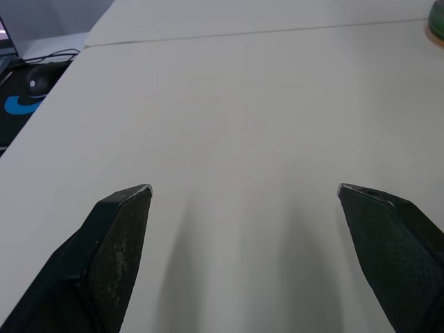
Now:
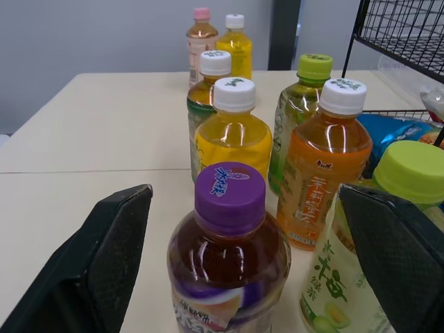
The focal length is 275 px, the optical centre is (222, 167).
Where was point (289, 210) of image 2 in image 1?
out of view
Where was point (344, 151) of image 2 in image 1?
out of view
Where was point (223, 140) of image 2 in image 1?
out of view
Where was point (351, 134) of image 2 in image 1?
out of view
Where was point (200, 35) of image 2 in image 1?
out of view
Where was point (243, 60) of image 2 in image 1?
out of view
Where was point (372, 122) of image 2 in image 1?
out of view
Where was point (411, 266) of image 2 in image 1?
on the gripper
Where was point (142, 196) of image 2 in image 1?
on the gripper
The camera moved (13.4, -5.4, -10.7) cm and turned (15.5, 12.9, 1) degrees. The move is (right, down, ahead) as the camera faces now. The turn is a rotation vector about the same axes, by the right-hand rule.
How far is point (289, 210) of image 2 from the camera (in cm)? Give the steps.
In image 1: out of view, so can't triangulate
Depth ≈ 24.6 cm
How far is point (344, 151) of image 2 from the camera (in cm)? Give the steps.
In image 1: out of view, so can't triangulate
Depth ≈ 19.3 cm
